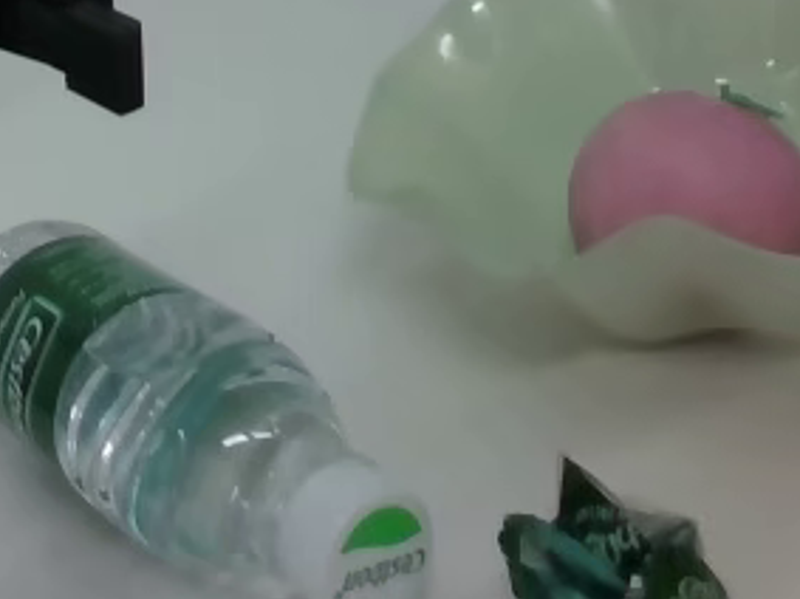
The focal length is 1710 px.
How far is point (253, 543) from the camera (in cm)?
38.0
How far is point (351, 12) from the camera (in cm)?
71.9
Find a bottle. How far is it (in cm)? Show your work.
Location: (196, 433)
Edges: (118, 523), (267, 338)
Size in the image = sqrt((267 - 118)^2 + (523 - 338)^2) = 238 px
Real size: about 5.6 cm
Distance from the camera = focal length * real size / size in the image = 1710 * 5.6 / 238 = 40.2 cm
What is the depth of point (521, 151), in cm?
52.9
